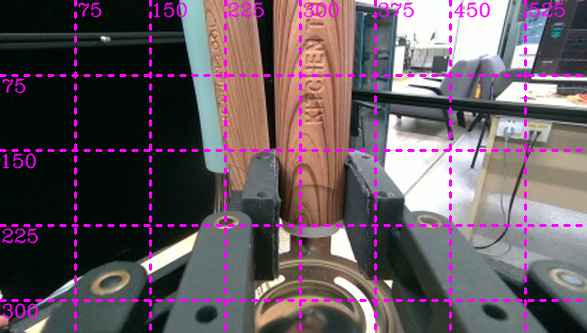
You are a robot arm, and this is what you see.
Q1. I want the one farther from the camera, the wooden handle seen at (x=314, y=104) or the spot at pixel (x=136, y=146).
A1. spot at pixel (x=136, y=146)

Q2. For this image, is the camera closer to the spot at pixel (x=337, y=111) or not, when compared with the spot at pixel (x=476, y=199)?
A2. Yes.

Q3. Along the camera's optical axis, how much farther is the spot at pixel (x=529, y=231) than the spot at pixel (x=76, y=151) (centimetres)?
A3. 70.6

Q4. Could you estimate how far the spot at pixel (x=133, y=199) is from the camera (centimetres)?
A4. 111.2

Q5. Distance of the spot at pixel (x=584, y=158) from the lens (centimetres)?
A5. 114.2

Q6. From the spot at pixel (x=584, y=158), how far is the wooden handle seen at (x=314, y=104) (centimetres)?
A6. 152.9

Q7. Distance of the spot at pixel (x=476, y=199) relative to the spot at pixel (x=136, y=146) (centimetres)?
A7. 151.3

